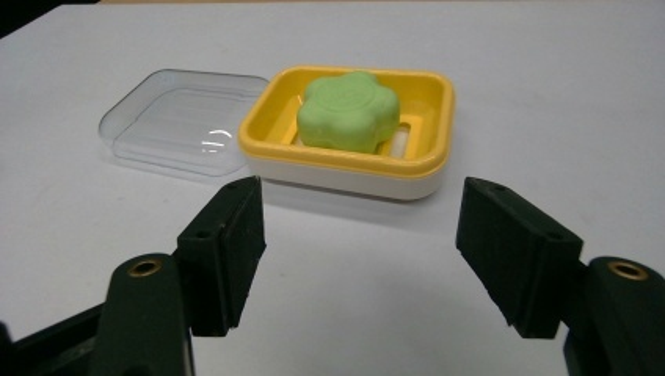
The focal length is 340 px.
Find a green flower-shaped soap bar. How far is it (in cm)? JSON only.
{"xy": [348, 110], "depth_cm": 20.0}
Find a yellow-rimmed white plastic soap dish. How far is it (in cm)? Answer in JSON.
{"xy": [353, 168], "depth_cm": 19.1}
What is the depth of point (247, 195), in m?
0.09
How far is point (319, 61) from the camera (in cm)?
32.9
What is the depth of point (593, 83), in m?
0.26
